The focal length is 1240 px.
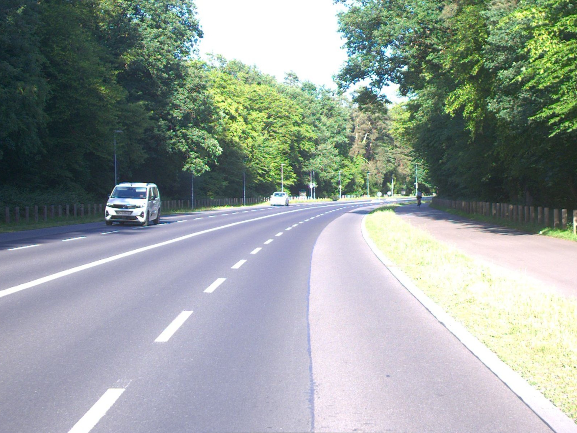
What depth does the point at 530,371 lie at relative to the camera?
1047 cm

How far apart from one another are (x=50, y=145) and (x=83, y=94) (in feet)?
11.8

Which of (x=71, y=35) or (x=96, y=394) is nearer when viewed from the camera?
(x=96, y=394)

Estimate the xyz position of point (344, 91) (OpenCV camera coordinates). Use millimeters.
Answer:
(3186, -7001, 69657)

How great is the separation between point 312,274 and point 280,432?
47.0 ft

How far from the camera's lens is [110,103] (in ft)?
233

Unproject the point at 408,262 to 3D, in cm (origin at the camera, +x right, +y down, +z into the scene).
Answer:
(254, 96, 2609)

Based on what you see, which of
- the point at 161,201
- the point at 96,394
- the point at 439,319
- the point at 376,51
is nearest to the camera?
the point at 96,394

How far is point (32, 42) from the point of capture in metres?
44.7

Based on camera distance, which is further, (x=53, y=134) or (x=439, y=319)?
(x=53, y=134)

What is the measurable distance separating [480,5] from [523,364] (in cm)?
3822

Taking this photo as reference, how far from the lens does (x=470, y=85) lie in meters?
50.7

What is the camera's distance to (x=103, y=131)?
71.1 metres

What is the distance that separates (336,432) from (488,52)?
41339 mm

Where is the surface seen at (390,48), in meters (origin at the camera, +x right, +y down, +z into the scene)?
(5.37, -8.75, 64.93)

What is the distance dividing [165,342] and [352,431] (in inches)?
176

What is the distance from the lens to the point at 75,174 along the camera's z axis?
7561cm

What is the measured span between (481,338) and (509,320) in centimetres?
151

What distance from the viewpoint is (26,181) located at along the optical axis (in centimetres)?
6979

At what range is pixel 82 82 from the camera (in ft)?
237

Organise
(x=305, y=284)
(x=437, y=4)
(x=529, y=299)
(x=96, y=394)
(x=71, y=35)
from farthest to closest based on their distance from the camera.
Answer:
(x=71, y=35) → (x=437, y=4) → (x=305, y=284) → (x=529, y=299) → (x=96, y=394)

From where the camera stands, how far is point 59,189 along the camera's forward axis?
69.8 m

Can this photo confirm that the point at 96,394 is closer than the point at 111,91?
Yes
